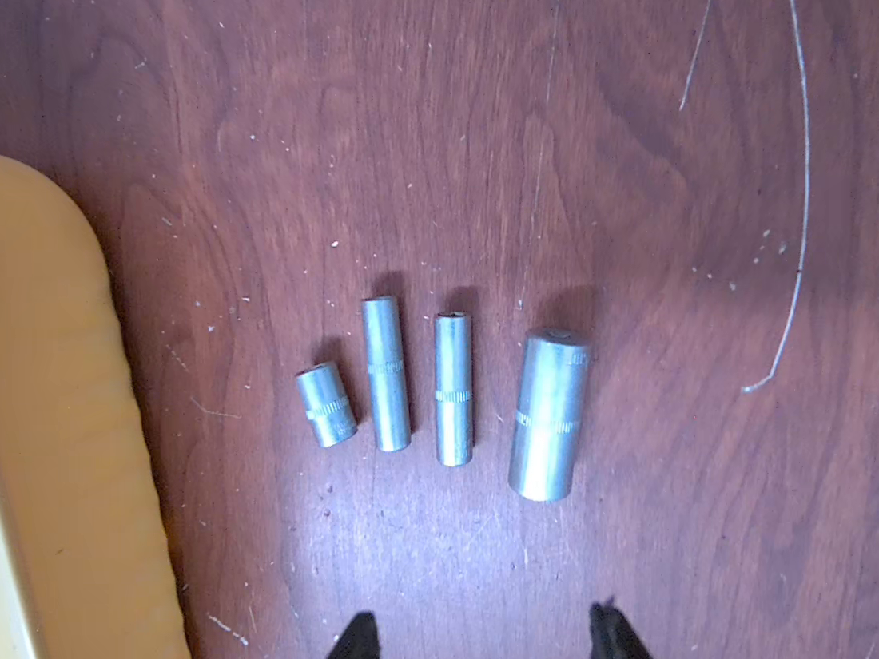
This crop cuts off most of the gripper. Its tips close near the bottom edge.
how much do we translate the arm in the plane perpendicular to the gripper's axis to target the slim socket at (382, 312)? 3.6 centimeters to the left, 2.1 centimeters up
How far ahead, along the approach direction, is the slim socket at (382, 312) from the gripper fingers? approximately 8.9 centimeters
